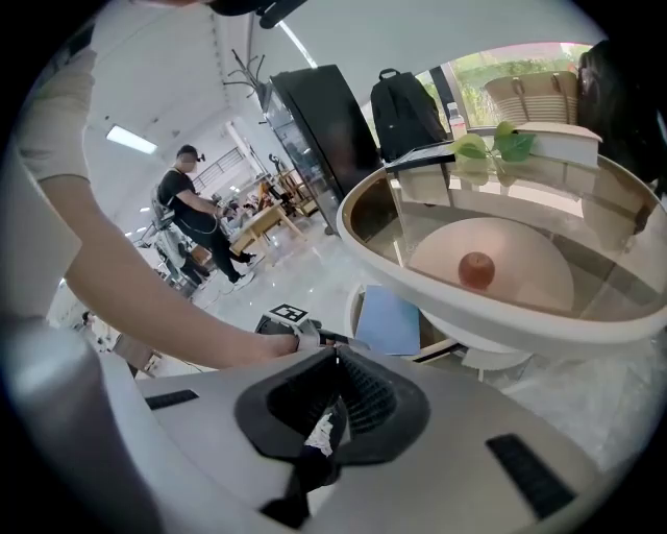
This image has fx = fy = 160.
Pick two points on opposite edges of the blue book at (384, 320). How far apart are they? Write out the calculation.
Physical size ≈ 15.5 cm
Edge pixels: (359, 314), (418, 329)
Size in the image = sqrt((418 - 359)^2 + (329 - 314)^2) = 61 px
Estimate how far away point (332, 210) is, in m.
1.014
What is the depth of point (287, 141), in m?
0.806
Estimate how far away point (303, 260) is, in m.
1.350
